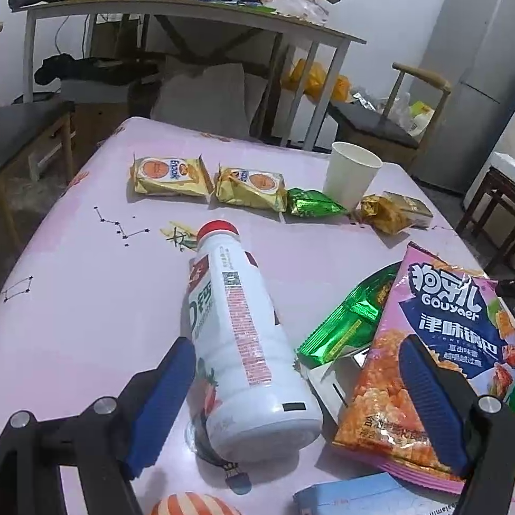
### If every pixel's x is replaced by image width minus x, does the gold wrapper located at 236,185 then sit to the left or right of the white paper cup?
right

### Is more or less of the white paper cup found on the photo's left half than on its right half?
less

